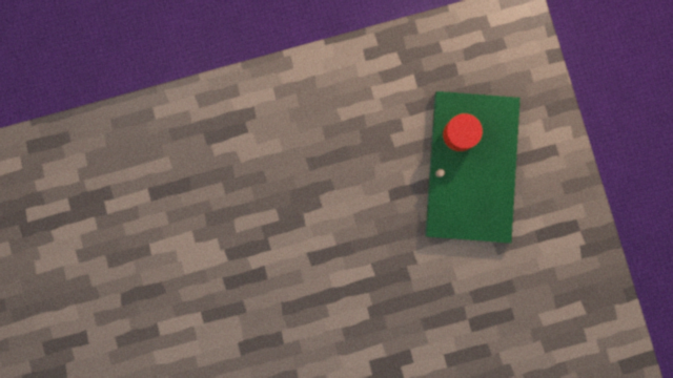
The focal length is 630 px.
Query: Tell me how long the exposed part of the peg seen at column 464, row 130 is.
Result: 1.2 inches
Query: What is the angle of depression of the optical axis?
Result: 86°
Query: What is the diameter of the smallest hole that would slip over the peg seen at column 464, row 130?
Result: 1.7 inches
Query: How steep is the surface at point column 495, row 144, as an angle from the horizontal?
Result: 0°
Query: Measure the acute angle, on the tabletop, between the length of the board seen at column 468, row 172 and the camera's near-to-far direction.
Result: 3°
